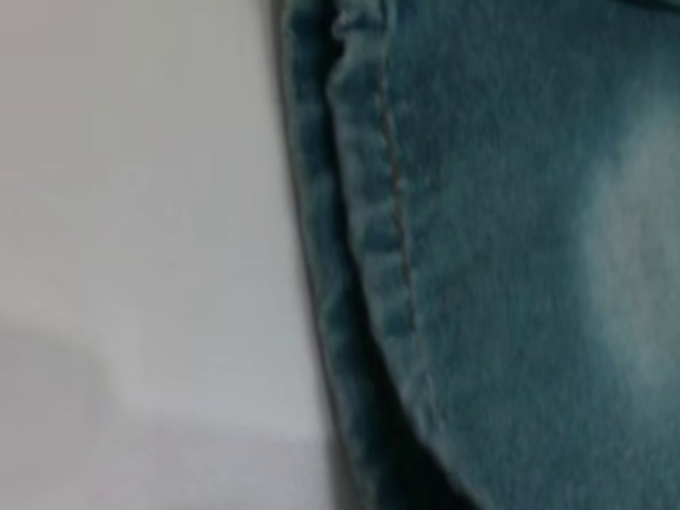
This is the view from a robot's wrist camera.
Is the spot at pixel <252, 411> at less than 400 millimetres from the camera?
yes
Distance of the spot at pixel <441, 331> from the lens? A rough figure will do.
around 207 millimetres
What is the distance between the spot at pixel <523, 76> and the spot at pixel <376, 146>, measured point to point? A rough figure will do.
around 60 millimetres
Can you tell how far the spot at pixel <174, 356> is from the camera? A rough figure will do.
around 163 millimetres
